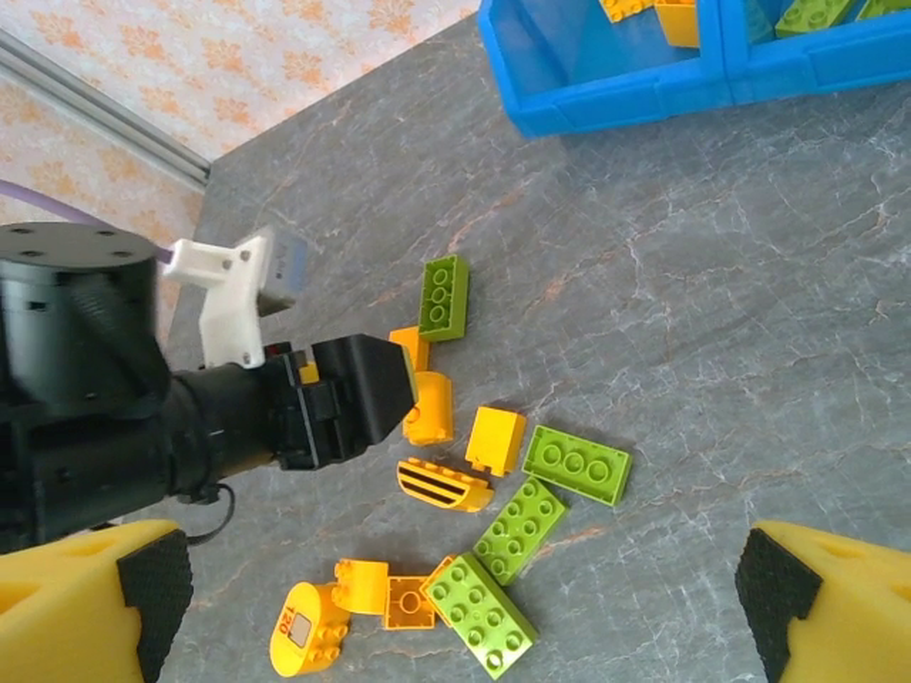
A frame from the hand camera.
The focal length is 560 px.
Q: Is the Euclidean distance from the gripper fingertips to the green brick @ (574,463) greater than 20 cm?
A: yes
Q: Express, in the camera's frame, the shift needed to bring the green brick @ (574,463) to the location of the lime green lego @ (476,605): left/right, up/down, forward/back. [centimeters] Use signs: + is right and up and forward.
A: (-6.1, -8.0, -1.9)
